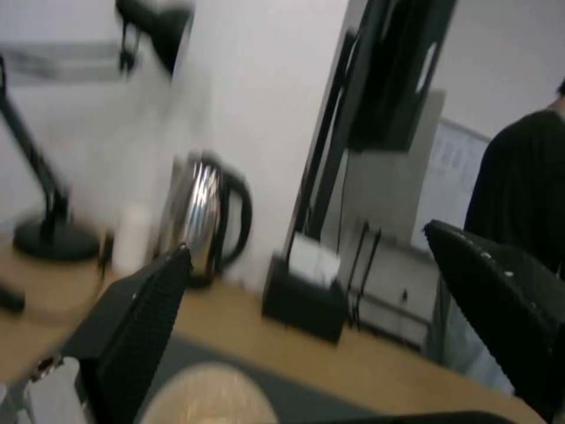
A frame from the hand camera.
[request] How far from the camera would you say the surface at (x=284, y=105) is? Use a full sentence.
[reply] The scene depth at the surface at (x=284, y=105) is 28.9 inches.
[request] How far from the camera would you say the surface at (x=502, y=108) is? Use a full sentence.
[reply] The scene depth at the surface at (x=502, y=108) is 98.6 inches.
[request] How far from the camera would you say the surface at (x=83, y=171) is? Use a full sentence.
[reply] The scene depth at the surface at (x=83, y=171) is 29.4 inches.
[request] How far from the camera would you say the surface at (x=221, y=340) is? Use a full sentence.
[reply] The scene depth at the surface at (x=221, y=340) is 23.2 inches.
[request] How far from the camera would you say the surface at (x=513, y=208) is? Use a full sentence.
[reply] The scene depth at the surface at (x=513, y=208) is 41.7 inches.
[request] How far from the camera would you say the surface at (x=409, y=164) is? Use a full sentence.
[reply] The scene depth at the surface at (x=409, y=164) is 62.6 inches.
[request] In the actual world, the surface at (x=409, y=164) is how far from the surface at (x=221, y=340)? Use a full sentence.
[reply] The distance from the surface at (x=409, y=164) to the surface at (x=221, y=340) is 53.8 inches.
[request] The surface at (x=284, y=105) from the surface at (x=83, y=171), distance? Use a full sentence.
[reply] The real-world distance between the surface at (x=284, y=105) and the surface at (x=83, y=171) is approximately 21.5 inches.
